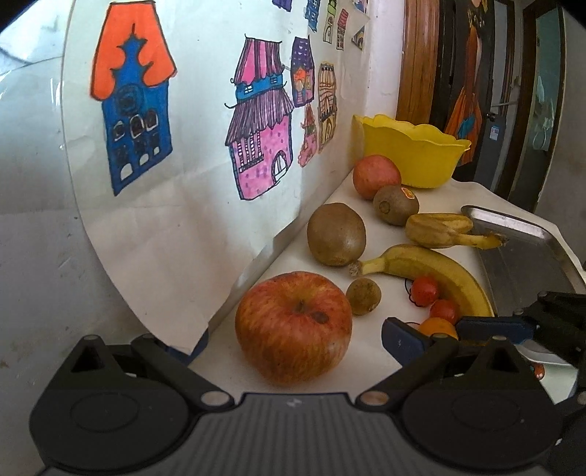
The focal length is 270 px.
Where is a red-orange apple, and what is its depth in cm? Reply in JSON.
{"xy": [293, 326], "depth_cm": 13.2}
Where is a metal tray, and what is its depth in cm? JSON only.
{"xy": [520, 249], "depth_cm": 30.0}
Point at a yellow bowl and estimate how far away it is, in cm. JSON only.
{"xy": [414, 153], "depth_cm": 37.2}
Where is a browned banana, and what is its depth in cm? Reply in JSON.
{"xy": [443, 229], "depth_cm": 21.5}
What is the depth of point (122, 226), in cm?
9.7
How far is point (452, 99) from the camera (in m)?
0.694
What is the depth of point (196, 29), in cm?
9.0
